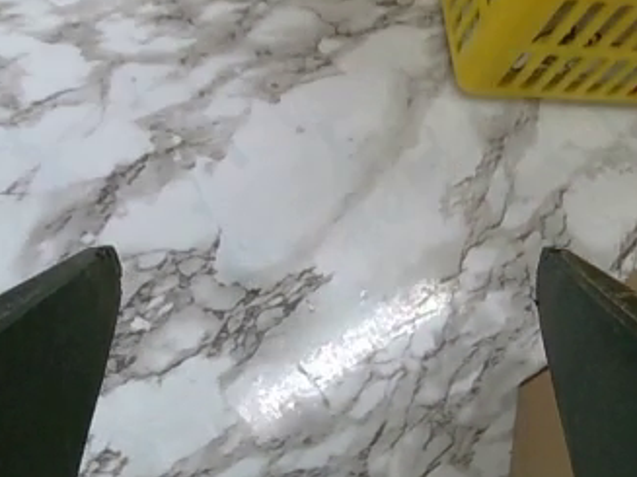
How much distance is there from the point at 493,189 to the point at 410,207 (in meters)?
0.052

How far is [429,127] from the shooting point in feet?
1.389

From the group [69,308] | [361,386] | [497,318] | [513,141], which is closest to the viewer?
[69,308]

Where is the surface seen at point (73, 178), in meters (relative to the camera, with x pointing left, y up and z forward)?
(0.116, 0.029, 0.366)

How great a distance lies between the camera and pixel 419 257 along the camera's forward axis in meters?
0.393

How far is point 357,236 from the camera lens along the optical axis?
0.389m

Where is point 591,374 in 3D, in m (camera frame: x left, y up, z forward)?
(-0.042, -0.021, 0.117)

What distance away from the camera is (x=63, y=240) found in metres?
0.355

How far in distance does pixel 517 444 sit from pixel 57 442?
0.283 metres

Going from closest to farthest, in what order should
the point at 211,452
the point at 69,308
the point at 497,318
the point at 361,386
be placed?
the point at 69,308 < the point at 211,452 < the point at 361,386 < the point at 497,318

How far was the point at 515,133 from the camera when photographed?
1.429 feet

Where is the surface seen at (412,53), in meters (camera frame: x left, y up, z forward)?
(-0.055, 0.109, 0.439)

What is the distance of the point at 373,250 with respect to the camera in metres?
0.388

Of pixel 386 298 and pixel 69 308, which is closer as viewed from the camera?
pixel 69 308

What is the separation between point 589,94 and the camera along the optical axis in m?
0.435

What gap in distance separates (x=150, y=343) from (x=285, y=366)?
0.061 metres

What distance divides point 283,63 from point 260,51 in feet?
0.047

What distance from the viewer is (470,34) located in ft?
1.320

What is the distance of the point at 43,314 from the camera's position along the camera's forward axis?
11.8 cm

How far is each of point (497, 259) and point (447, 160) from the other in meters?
0.061

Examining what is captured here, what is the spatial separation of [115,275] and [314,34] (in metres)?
0.304

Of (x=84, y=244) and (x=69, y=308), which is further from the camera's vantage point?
(x=84, y=244)

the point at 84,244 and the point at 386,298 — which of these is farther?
the point at 386,298
